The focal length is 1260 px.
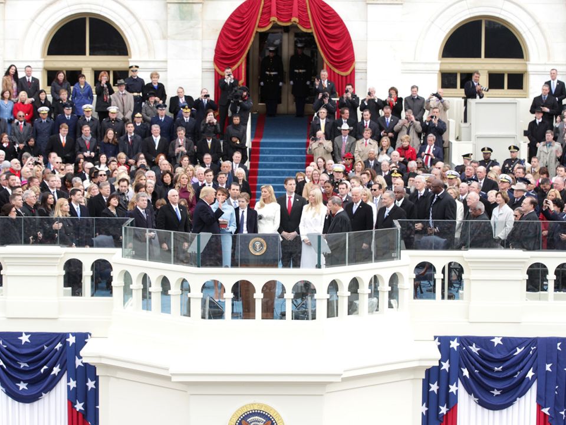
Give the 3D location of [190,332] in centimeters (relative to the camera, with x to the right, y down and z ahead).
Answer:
(-113, 147, 1542)

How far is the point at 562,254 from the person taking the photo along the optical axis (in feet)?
55.0

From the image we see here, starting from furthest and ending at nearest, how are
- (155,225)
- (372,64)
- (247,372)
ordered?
(372,64)
(155,225)
(247,372)

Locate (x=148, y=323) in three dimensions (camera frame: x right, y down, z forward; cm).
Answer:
(-171, 140, 1590)

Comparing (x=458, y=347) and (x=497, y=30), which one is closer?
(x=458, y=347)

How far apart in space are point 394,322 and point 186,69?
43.4 ft

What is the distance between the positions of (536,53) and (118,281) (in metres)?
14.8

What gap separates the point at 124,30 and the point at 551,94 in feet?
31.3

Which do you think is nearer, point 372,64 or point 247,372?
point 247,372

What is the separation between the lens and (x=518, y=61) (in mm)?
28510

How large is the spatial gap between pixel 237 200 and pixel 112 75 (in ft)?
37.3

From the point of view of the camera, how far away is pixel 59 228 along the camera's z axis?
16978 millimetres

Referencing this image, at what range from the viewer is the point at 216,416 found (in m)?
15.4

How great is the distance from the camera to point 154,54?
28.2m

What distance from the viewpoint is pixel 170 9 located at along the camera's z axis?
91.4ft

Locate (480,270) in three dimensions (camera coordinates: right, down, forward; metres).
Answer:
(2.64, 0.78, 16.86)

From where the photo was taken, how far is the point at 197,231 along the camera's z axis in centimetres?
1724

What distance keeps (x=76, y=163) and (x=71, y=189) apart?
609cm

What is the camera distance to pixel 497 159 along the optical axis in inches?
1043

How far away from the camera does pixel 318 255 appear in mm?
15332

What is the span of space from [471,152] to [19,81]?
9.60 metres

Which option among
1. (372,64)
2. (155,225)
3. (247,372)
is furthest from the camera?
(372,64)

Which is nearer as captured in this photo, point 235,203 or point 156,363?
point 156,363
